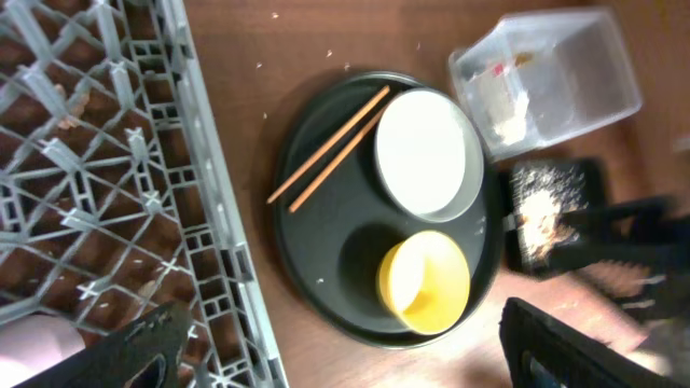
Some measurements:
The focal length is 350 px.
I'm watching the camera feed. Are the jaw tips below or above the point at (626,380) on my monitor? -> Above.
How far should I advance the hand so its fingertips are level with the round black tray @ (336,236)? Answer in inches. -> 11.5 inches.
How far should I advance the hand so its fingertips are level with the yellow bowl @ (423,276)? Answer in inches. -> 11.9 inches.
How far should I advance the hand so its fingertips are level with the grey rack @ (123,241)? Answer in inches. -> 8.0 inches.
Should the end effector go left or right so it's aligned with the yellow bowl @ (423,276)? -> Right.
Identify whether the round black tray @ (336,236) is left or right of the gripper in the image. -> Left.
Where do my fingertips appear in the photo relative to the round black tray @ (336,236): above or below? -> Below.
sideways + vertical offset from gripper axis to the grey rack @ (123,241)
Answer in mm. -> 208 millimetres to the left and 111 millimetres down.
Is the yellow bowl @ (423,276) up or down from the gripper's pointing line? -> Down.
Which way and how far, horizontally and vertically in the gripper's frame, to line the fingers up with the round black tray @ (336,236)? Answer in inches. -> 0.4 inches to the left and 6.4 inches down.
